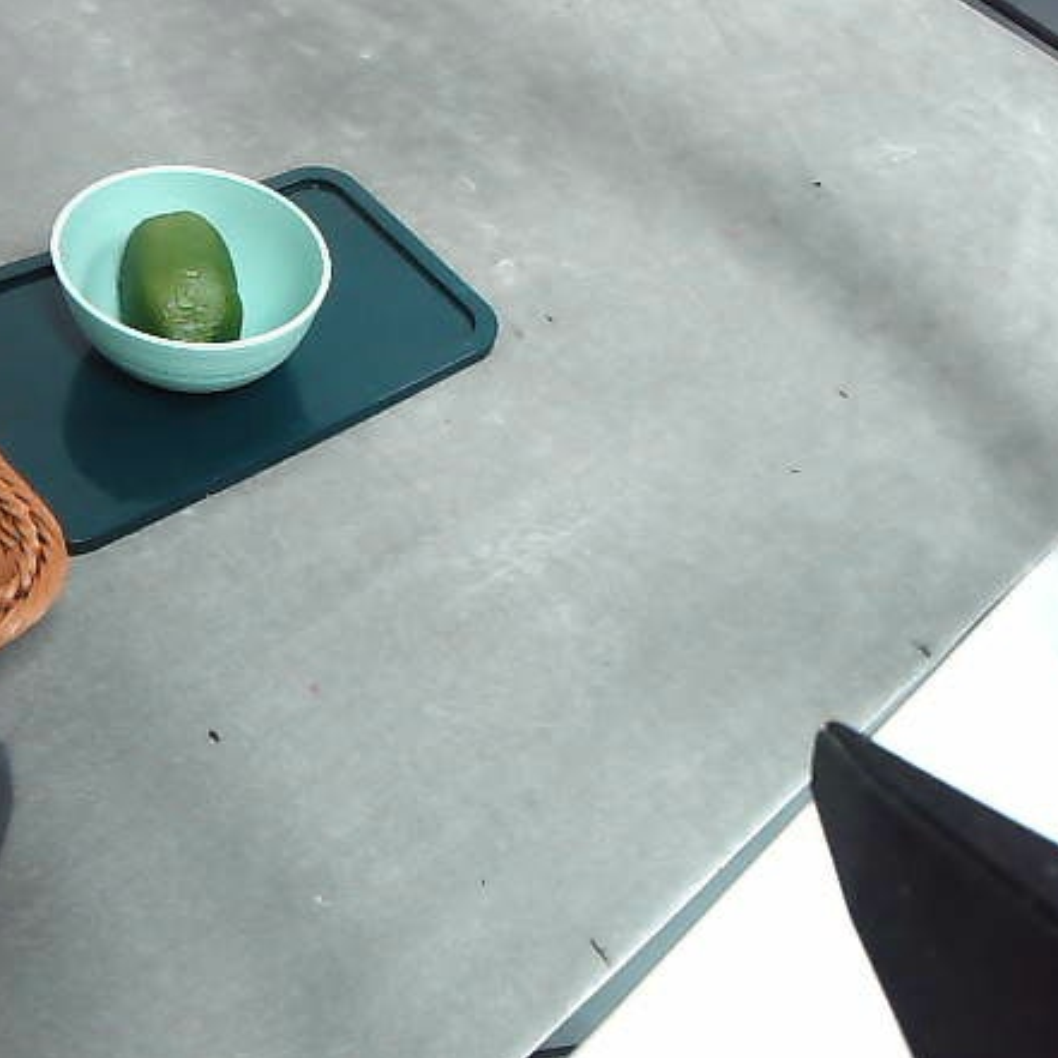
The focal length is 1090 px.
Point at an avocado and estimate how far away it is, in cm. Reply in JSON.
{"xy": [176, 281], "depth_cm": 48.0}
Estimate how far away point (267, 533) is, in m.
0.469
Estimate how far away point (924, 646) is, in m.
0.498
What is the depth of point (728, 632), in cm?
48.2
